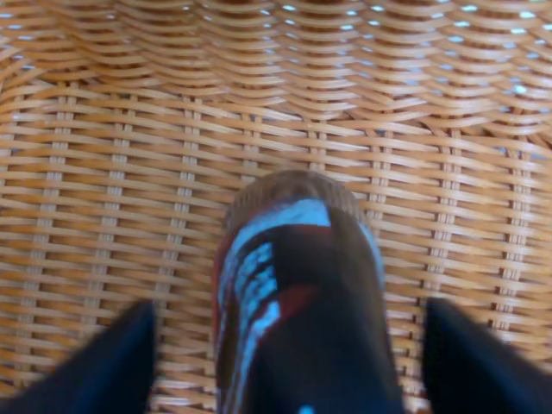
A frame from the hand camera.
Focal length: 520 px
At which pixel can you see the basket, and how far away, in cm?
(103,128), 18.8 cm
